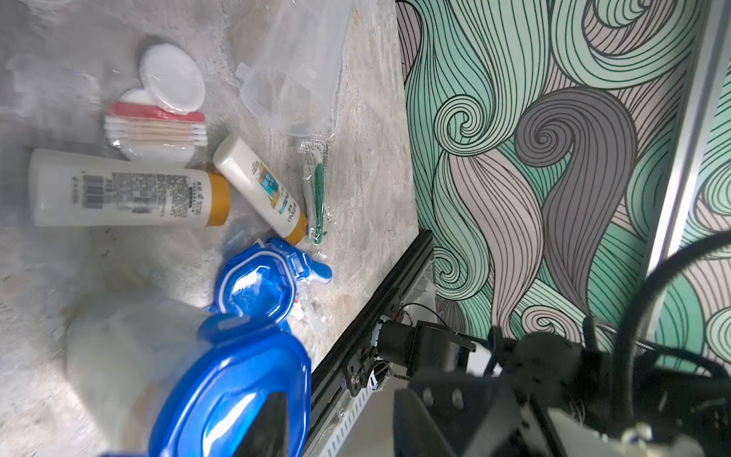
Q: Looking at this photo, would you say the spot at pixel <312, 446> is nearer to the camera than the white bottle seen at <121, 195>? Yes or no?
A: no
Q: depth from camera for the blue lid seen at <232, 411>
[centimetres]
A: 12.2 centimetres
Q: does the spot at pixel <672, 78> sit closer to the lens than the spot at pixel <23, 196> does
Yes or no?
A: no
Q: How much distance separates the camera from the spot at pixel <680, 1>? [centimetres]
A: 45.7 centimetres
